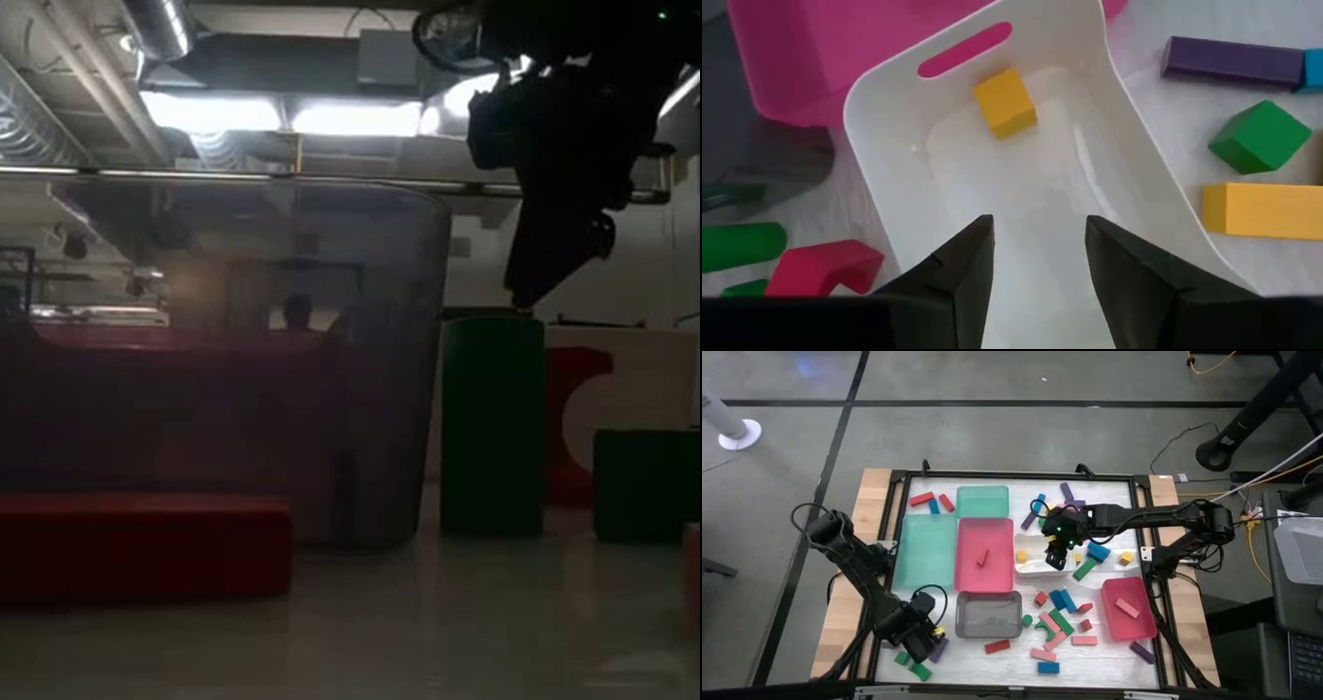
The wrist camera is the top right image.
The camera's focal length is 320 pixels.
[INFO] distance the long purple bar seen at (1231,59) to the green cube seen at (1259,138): 57 mm.
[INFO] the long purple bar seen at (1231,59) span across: 24 mm.
